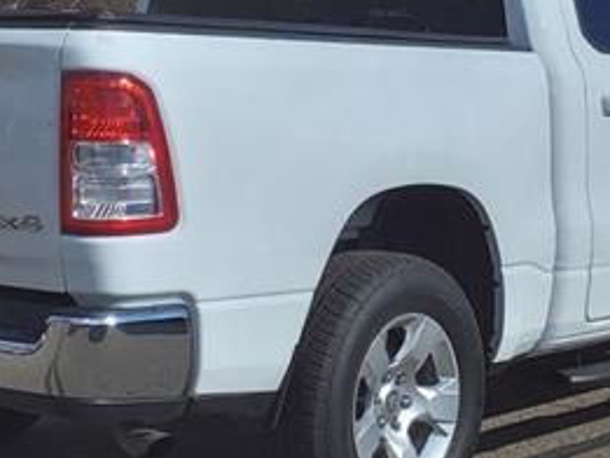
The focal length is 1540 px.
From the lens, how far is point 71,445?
19.4 ft

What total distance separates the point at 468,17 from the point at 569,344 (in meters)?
1.16

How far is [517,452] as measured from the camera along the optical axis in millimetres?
5728

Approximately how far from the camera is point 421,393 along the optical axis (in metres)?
4.68

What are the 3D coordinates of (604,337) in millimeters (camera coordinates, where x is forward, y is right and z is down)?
(5409, 1039, 376)

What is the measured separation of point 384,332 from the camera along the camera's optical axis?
4.47 metres

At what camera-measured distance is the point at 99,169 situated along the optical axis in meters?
3.74

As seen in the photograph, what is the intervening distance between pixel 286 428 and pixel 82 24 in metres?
1.28

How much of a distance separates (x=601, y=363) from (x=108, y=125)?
242cm

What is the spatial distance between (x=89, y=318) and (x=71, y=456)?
2122 millimetres

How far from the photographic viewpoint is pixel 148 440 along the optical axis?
417cm

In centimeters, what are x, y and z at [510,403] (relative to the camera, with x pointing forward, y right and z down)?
(647, 85, 72)

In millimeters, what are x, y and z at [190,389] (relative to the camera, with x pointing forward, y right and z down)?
(3936, -291, 406)

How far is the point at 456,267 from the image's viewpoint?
195 inches

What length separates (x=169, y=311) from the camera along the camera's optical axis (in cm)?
384

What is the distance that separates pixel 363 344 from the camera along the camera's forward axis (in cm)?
435

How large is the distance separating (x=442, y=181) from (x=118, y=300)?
1194 mm

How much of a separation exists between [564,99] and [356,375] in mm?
1280
